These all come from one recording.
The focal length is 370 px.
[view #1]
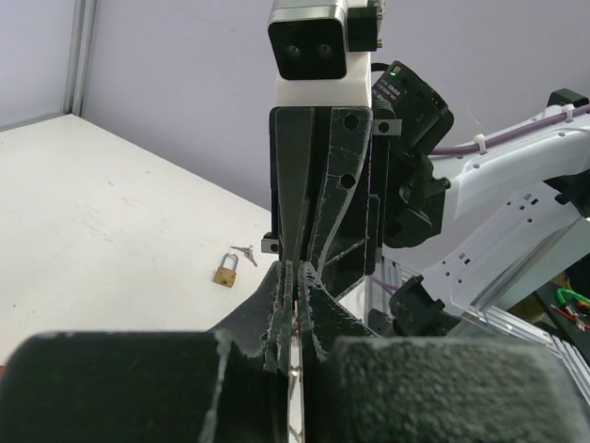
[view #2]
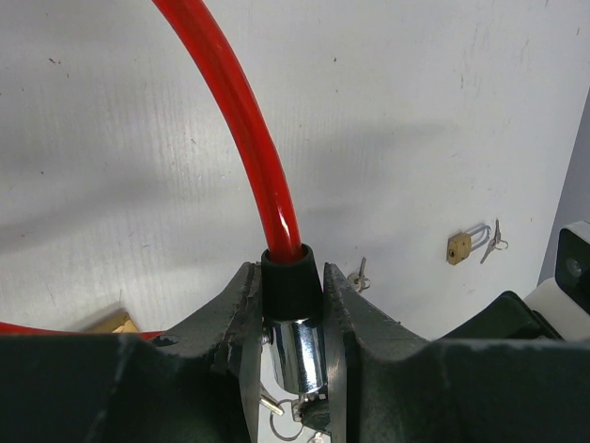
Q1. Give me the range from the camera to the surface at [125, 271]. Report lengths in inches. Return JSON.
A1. {"answer_in": 8.5}

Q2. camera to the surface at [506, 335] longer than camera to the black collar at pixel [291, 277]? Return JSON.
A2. {"answer": true}

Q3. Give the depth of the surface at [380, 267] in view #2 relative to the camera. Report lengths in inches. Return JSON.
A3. {"answer_in": 13.7}

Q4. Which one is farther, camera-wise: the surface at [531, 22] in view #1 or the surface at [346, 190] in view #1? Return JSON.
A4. {"answer": "surface at [531, 22] in view #1"}

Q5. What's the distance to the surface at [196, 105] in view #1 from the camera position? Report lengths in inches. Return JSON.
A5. {"answer_in": 30.2}

